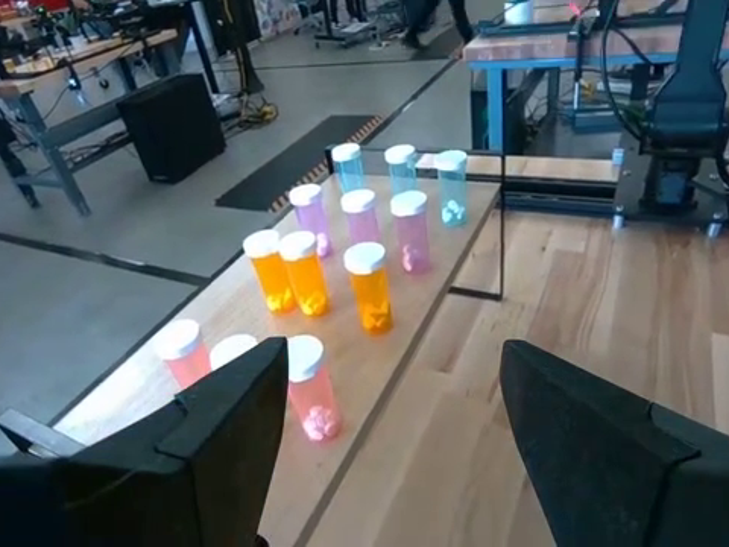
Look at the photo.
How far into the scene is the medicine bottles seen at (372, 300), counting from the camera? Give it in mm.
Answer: 325 millimeters
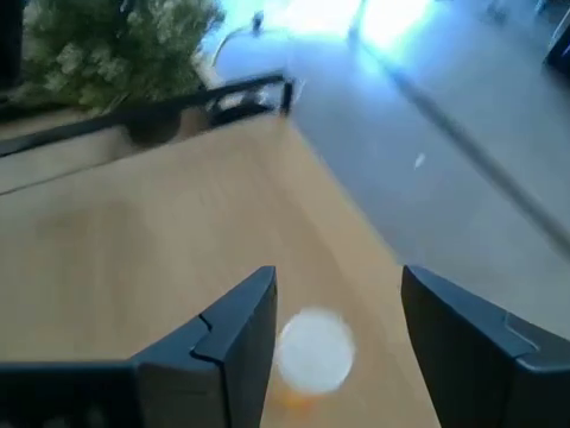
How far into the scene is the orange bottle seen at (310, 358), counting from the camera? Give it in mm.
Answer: 127 millimeters
